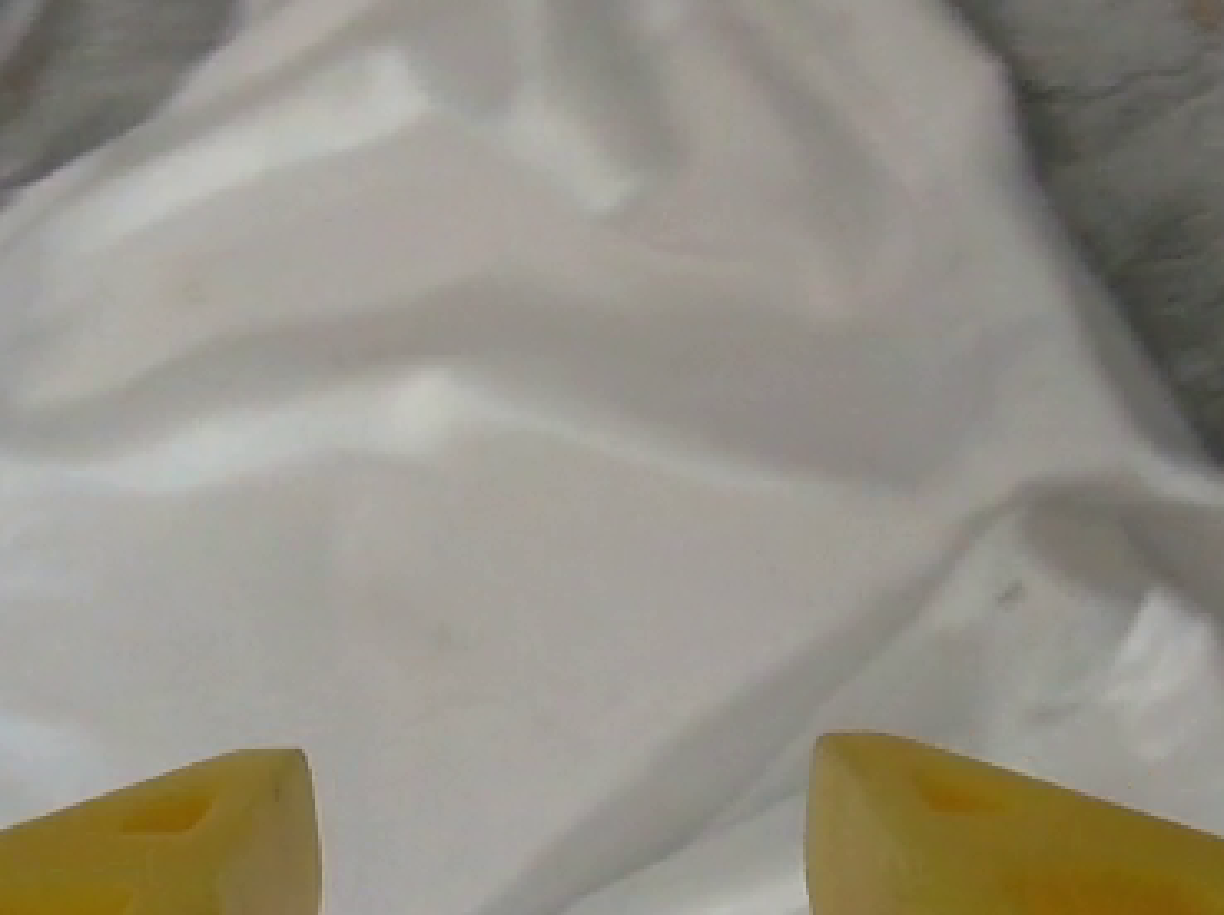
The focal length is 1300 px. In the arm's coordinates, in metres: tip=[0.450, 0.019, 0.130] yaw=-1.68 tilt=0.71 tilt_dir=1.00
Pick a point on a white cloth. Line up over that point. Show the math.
White cloth: pixel (578, 386)
Spot straight below the gripper: (1049, 463)
Offset right in the image ≈ -0.082 m
Offset up in the image ≈ 0.002 m
Image right, in the arm's axes = (cos(yaw), sin(yaw)) = (cos(-1.68), sin(-1.68)) = (-0.109, -0.994)
Image up, in the arm's axes = (-sin(yaw), cos(yaw)) = (0.994, -0.109)
Move = offset right * image right + offset up * image up = -0.082 * (-0.109, -0.994) + 0.002 * (0.994, -0.109) = (0.011, 0.081) m
Goal = tip + move = (0.450, 0.019) + (0.011, 0.081) = (0.461, 0.100) m
Distance to move = sqrt(0.011^2 + 0.081^2) = 0.082 m
Lined up already (within 0.02 m)? 0.082 >= 0.02, so no
